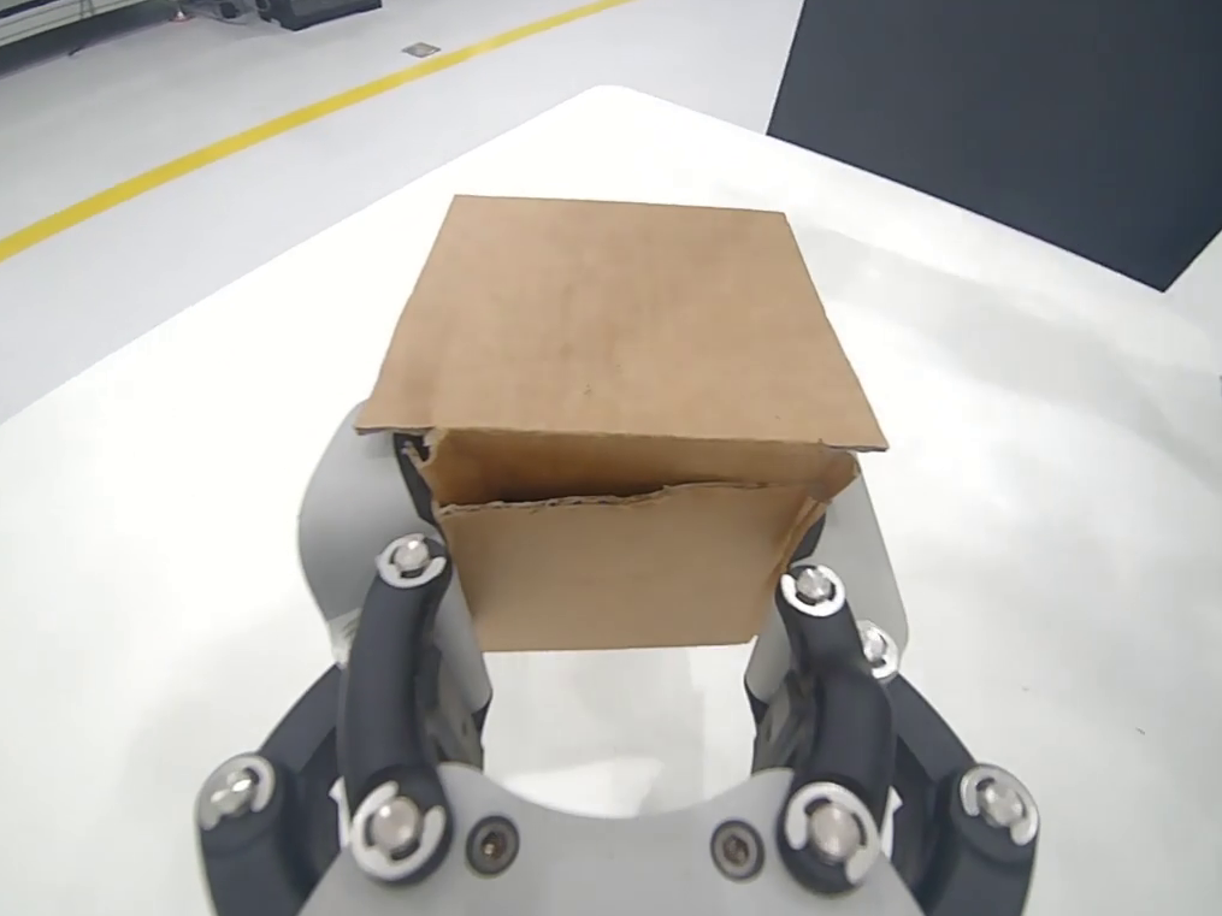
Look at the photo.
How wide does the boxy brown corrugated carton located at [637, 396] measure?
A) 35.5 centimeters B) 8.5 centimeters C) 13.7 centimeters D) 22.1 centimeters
B)

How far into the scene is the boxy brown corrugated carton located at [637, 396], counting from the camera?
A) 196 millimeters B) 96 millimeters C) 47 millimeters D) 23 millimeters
B)

